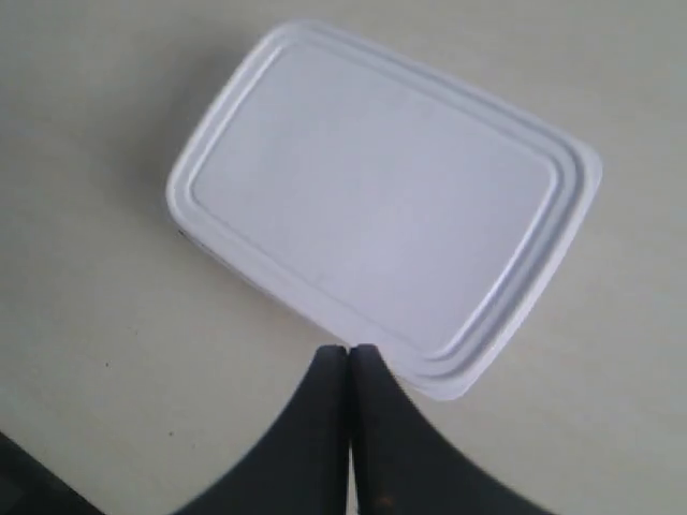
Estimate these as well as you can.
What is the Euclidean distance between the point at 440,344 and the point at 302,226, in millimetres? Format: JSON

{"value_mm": 86}

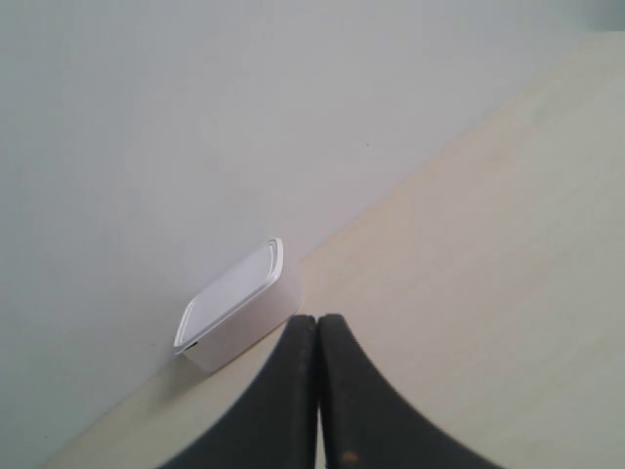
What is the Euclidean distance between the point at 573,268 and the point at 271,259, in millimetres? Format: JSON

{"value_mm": 372}

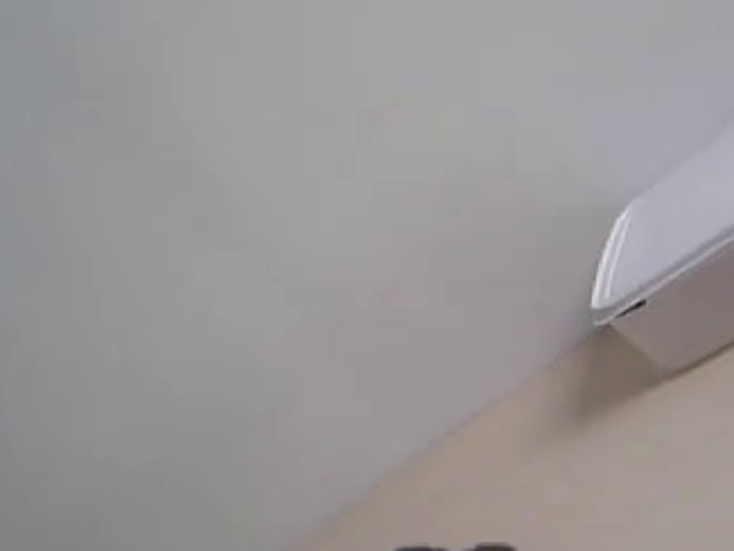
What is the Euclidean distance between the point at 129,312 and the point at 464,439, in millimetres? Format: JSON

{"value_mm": 277}

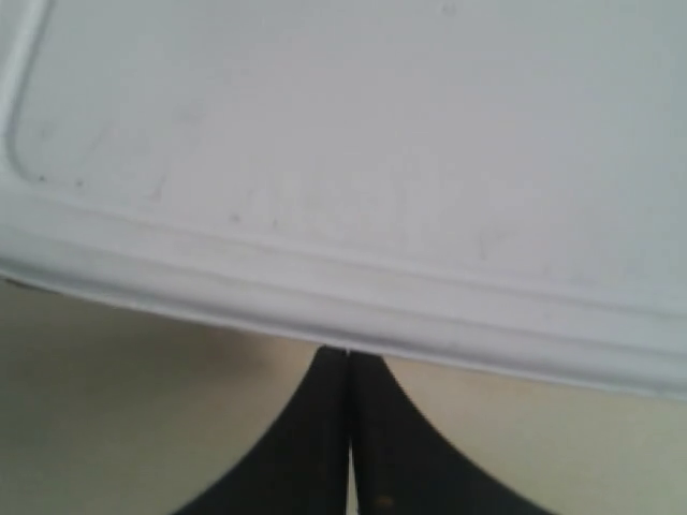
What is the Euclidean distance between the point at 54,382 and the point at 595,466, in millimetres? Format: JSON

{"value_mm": 145}

